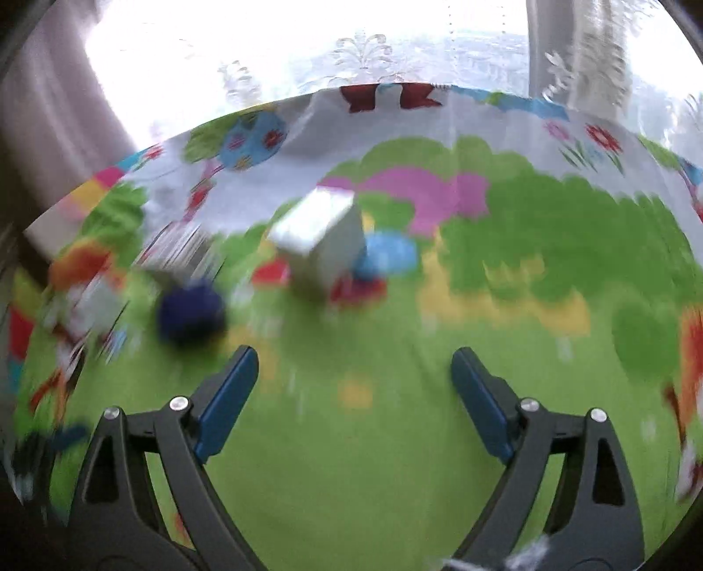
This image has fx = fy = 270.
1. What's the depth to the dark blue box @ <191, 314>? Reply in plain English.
Measured from the camera, the dark blue box @ <191, 314> is 14.3 cm away.
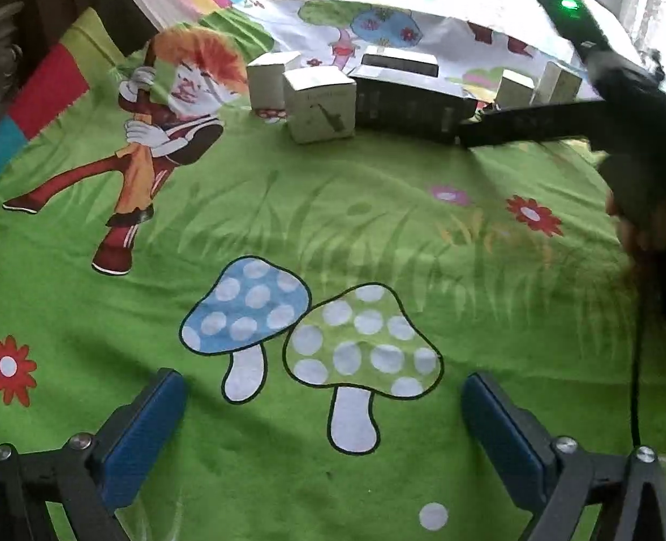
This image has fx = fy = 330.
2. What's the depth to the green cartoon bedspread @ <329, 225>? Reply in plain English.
Measured from the camera, the green cartoon bedspread @ <329, 225> is 16.6 cm away.
